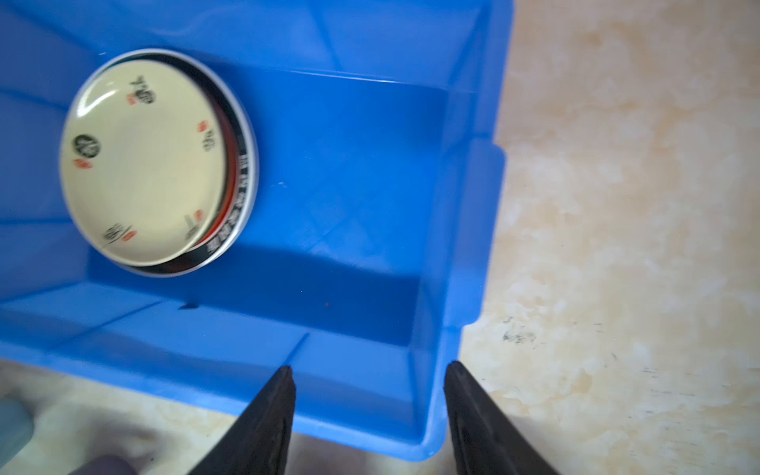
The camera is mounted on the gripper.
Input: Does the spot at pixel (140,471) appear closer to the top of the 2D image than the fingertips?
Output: Nope.
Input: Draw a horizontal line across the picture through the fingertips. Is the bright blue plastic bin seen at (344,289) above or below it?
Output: Above.
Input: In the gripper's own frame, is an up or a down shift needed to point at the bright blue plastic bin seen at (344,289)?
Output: Down.
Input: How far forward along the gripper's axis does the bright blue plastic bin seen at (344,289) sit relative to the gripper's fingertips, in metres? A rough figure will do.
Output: About 0.13 metres.
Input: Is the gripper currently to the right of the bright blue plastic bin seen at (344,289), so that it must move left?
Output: Yep.
